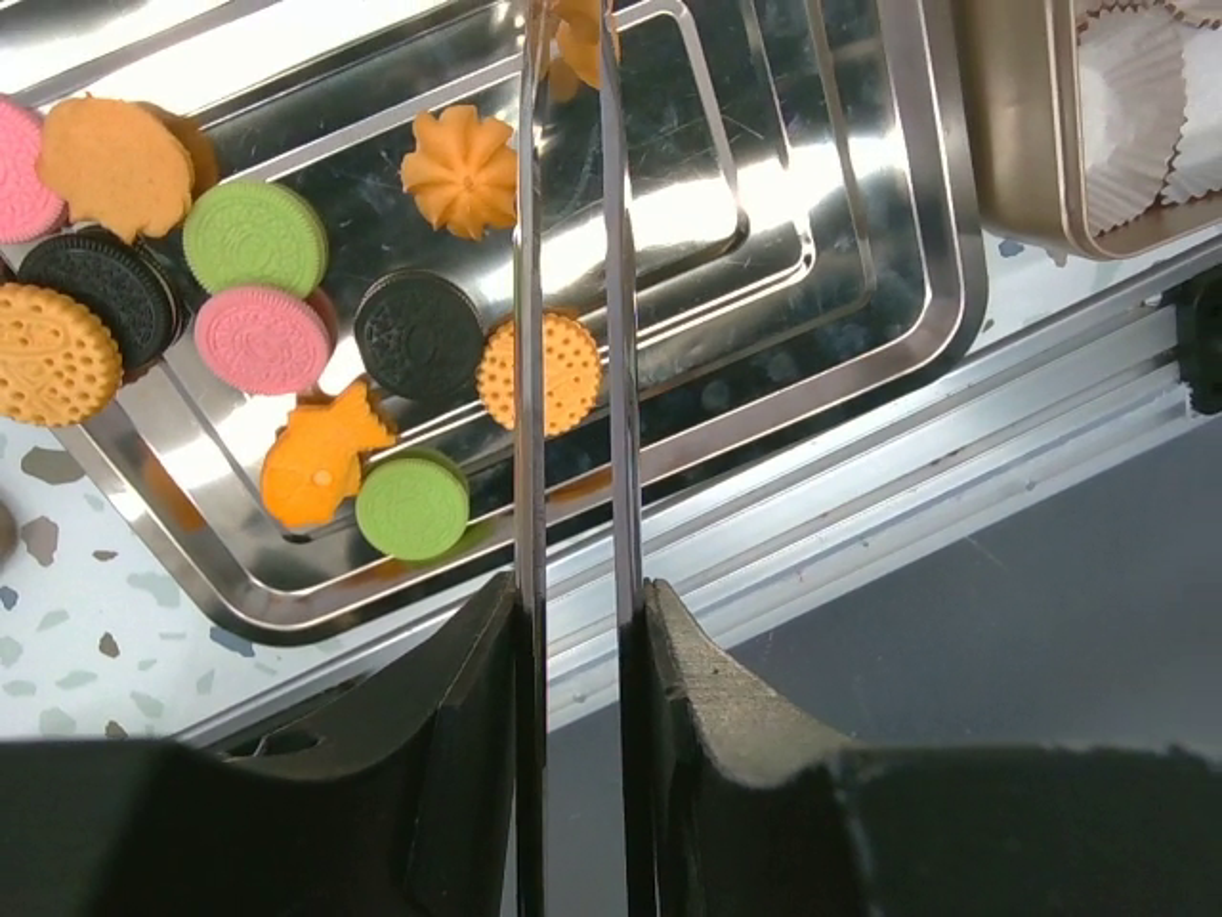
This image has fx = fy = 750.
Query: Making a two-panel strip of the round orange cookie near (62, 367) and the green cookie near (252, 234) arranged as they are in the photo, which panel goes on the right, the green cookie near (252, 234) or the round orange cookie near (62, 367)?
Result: the green cookie
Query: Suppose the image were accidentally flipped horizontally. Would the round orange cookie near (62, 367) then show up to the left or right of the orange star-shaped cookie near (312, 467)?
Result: right
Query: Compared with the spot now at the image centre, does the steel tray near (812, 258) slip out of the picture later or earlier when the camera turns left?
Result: earlier
